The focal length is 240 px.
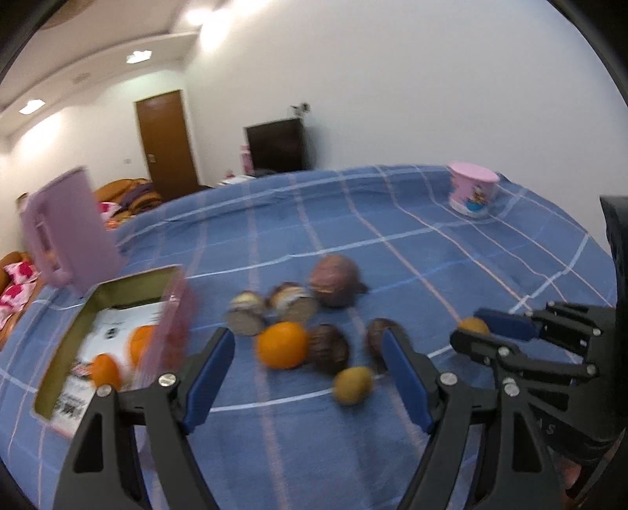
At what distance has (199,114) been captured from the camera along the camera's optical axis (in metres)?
2.957

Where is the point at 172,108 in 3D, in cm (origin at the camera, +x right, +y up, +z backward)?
(-234.5, 277.5, -300.0)

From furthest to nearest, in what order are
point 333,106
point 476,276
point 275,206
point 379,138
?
point 333,106
point 379,138
point 275,206
point 476,276

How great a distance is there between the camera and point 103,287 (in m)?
0.227

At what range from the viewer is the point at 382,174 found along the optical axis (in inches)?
17.05

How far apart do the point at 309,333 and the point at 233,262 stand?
7.29 inches

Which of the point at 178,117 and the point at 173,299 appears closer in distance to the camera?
the point at 173,299

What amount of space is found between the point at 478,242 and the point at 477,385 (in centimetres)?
23.6

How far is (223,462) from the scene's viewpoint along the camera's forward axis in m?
0.110

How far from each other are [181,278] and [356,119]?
140.1cm

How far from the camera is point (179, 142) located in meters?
3.379

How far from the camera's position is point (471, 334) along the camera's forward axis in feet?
0.403

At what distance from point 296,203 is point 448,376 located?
0.381m

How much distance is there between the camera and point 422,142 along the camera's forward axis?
3.209ft

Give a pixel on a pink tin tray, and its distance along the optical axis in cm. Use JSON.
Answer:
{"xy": [175, 314], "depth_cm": 19.1}

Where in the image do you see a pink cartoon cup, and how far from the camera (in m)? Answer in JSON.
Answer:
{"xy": [473, 193], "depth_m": 0.339}

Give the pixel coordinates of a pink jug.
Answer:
[69,232]

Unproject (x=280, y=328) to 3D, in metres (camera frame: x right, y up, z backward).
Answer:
(-0.020, -0.044, -0.171)

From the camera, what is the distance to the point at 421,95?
83.4 cm

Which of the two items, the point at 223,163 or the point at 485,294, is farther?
the point at 223,163
